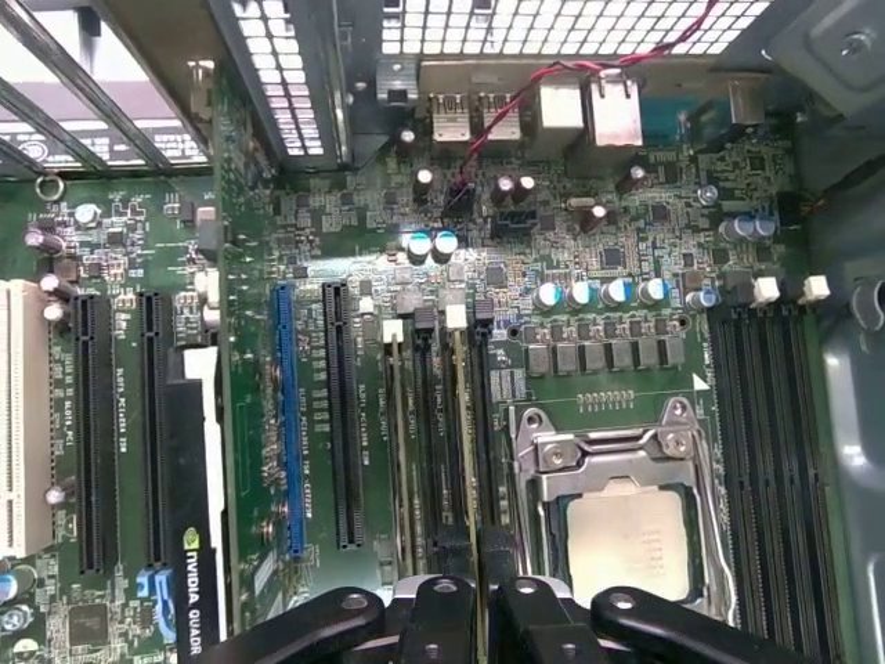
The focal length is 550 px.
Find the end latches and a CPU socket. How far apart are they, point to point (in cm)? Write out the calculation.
End latches: at (457, 316), depth ≈ 18.0 cm
CPU socket: at (629, 519), depth ≈ 19.2 cm
Difference in the image plane ≈ 9.4 cm
Depth difference = 19.2 − 18.0 = 1.2 cm
Total distance = √(difference in the image plane² + depth difference²) = √(9.4² + 1.2²) = 9.5 cm
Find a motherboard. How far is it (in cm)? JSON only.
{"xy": [622, 235], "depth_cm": 20.9}
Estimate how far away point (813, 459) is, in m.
0.20
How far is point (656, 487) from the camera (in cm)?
19.5
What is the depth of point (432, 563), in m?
0.19
